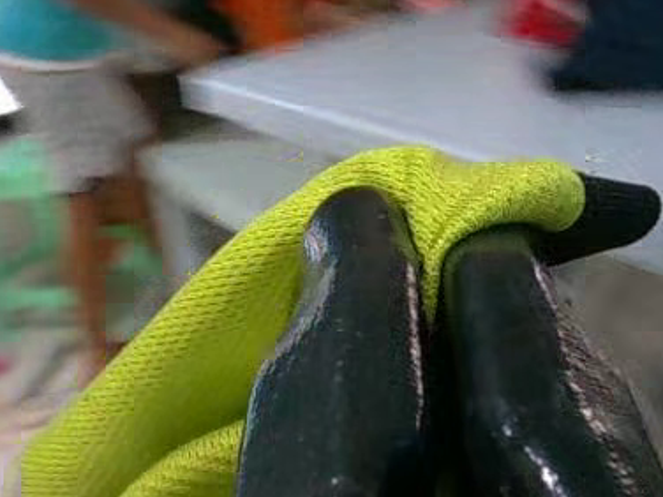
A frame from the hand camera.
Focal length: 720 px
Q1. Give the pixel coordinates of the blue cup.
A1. can't see any blue cup

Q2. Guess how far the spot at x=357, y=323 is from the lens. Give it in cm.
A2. 6.4 cm

